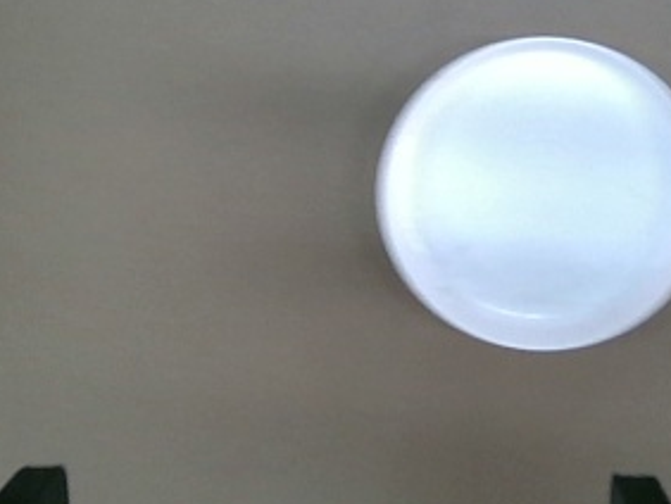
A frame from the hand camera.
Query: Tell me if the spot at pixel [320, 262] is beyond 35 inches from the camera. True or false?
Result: False.
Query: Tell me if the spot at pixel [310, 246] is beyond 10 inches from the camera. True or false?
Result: True.
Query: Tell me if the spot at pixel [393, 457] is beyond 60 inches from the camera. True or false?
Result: False.
